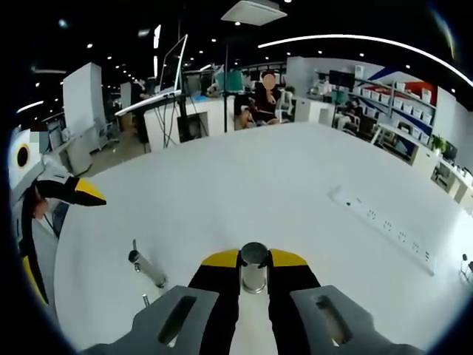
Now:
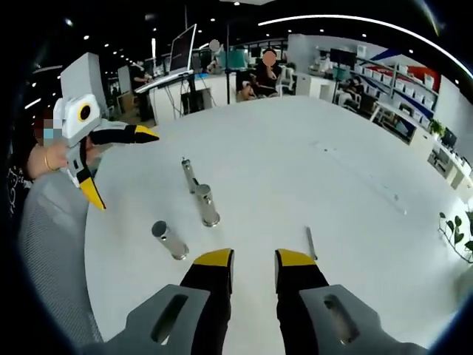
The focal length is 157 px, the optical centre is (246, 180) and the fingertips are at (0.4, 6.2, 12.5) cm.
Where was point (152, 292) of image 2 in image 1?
out of view
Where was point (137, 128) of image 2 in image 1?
[79, 184]
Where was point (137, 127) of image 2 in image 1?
[79, 182]
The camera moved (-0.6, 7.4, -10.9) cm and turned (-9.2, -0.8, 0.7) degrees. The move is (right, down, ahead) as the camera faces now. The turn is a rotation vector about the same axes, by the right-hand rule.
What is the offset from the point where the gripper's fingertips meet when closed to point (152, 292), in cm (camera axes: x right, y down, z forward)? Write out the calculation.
Same point in image 1: out of view, so can't triangulate
Depth by eye ≈ 13.2 cm
Right of the camera ≈ -11.7 cm
Down from the camera ≈ 13.9 cm
From the fingertips = (right, down, depth) - fingertips = (-11.7, 13.9, 13.2) - (0.4, 6.2, 12.5) = (-12.1, 7.7, 0.7) cm
Between the fingers? no
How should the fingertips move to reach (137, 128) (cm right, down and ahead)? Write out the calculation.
Same point in image 1: (79, 184)
Lens distortion: too large to triangulate
Depth by eye ≈ 20.8 cm
Right of the camera ≈ -18.3 cm
Down from the camera ≈ -8.9 cm
From the fingertips = (right, down, depth) - fingertips = (-18.3, -8.9, 20.8) - (0.4, 6.2, 12.5) = (-18.7, -15.1, 8.3) cm
Between the fingers? no
